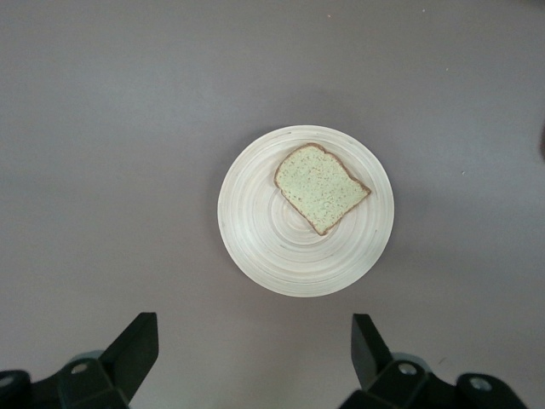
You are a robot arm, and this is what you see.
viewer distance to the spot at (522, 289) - 63 centimetres.
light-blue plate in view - NO.
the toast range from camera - 56 centimetres.
